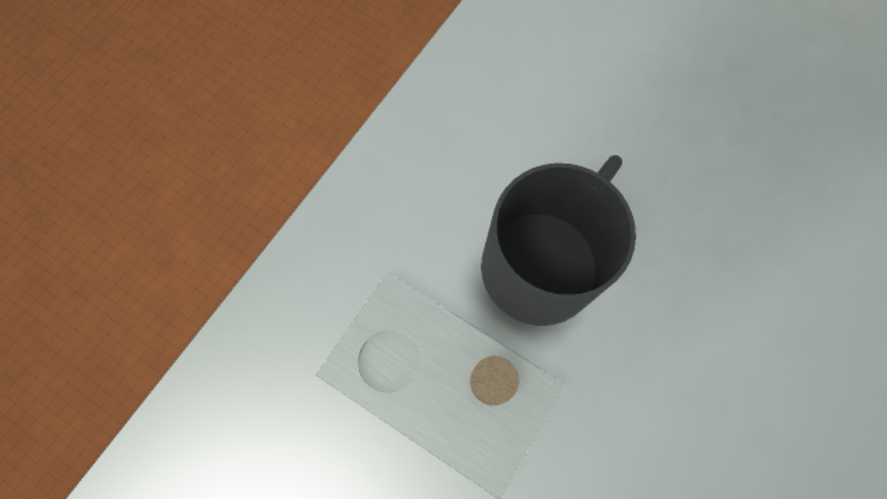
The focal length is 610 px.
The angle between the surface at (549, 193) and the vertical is 0°.
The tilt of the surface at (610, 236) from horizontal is 90°.
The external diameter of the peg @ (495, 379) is 32 mm.
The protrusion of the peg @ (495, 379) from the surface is 17 mm.
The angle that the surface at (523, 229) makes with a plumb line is 90°.
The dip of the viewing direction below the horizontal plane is 73°.
